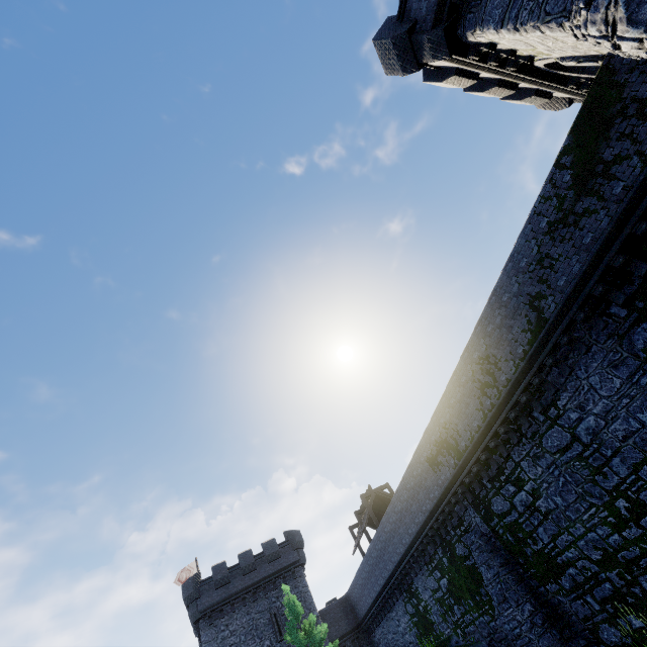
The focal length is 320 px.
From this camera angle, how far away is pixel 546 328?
38.1 ft

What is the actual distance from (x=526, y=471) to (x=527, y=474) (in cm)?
12

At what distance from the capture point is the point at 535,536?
45.6 feet

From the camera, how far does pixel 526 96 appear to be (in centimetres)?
1496

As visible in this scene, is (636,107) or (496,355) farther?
(496,355)

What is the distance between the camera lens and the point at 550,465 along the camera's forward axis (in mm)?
12836

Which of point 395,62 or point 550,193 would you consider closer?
point 550,193

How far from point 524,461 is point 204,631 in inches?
1239

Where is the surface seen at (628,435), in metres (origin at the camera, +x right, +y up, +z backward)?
(9.83, -3.60, -10.44)

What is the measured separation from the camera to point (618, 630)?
11594mm

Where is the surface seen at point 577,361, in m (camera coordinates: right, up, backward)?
(8.96, -1.34, -11.40)

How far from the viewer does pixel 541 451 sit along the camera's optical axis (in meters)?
13.1

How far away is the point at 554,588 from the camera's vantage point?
13500mm

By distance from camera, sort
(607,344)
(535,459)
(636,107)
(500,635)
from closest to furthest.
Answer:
(636,107), (607,344), (535,459), (500,635)

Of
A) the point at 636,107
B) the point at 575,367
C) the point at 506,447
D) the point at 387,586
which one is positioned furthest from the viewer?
the point at 387,586

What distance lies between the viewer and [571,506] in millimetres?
12359

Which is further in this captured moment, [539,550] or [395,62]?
[539,550]

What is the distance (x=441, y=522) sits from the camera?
19.2 meters

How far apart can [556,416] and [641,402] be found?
8.97 feet

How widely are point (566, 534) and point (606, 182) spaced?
507 inches

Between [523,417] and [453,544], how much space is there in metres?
10.2

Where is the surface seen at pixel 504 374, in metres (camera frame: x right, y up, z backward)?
(7.53, -2.12, -13.43)

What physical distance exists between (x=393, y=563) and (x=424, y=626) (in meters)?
4.04
